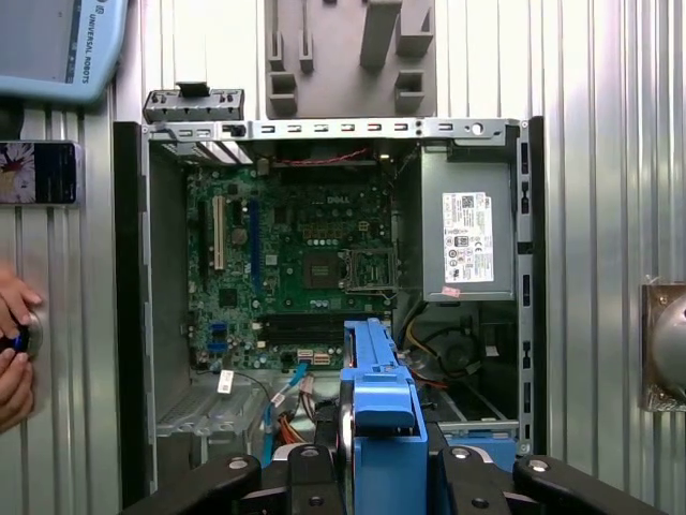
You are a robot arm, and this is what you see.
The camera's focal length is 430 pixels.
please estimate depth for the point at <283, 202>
about 0.506 m

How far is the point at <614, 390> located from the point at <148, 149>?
about 0.595 m

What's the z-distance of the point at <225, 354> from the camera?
about 0.506 m

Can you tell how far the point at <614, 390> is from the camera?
about 0.530 m

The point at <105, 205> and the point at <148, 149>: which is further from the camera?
the point at <105, 205>

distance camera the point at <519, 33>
about 0.525 m

